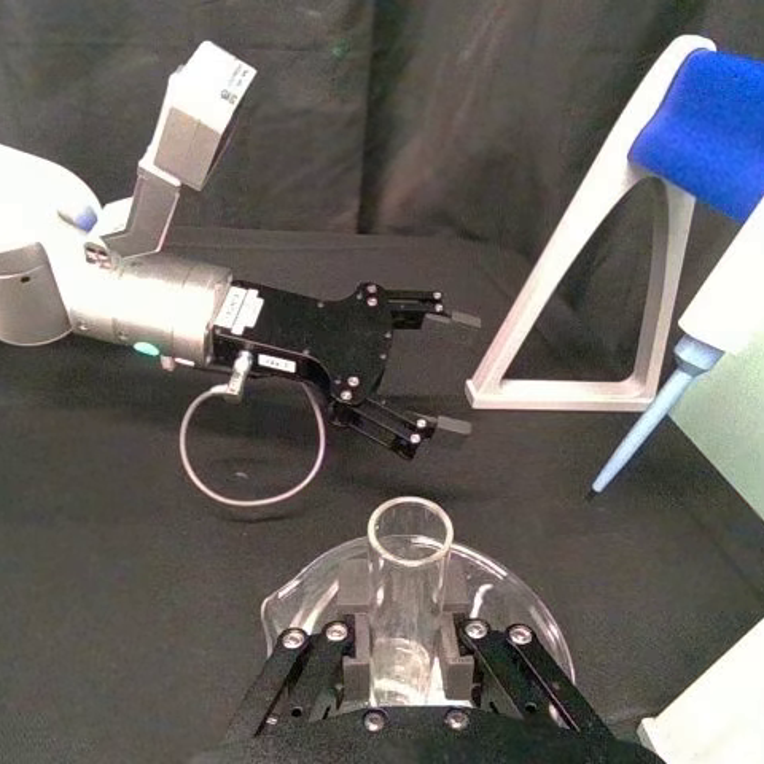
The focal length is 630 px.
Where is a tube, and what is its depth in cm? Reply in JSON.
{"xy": [408, 529], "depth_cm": 14.4}
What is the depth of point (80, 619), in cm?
31.6
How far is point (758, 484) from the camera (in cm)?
77.8
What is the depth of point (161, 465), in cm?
41.1
